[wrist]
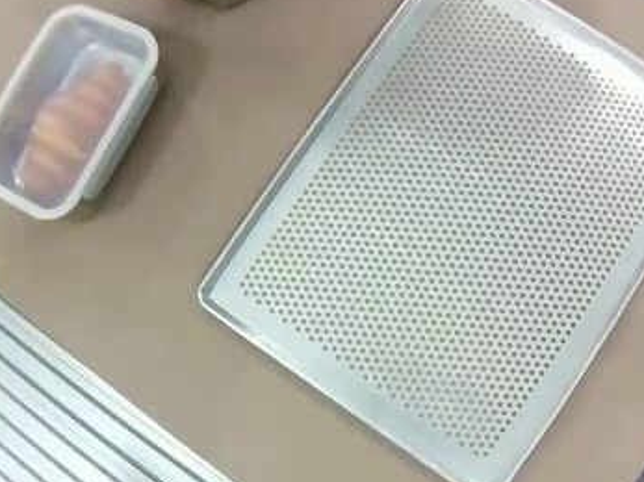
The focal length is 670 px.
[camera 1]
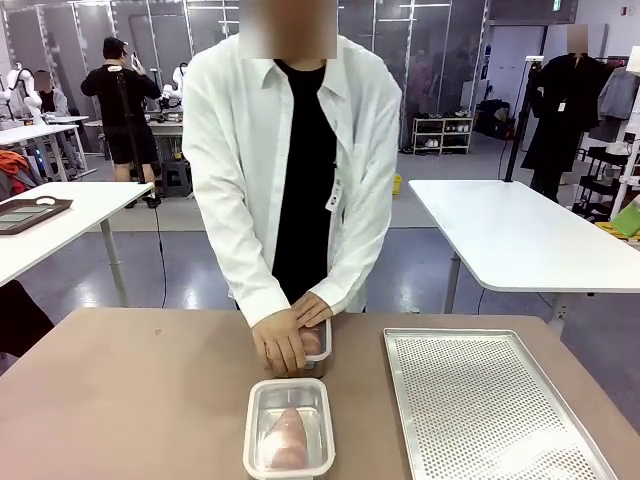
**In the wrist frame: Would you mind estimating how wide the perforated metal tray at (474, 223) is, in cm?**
31.1 centimetres.

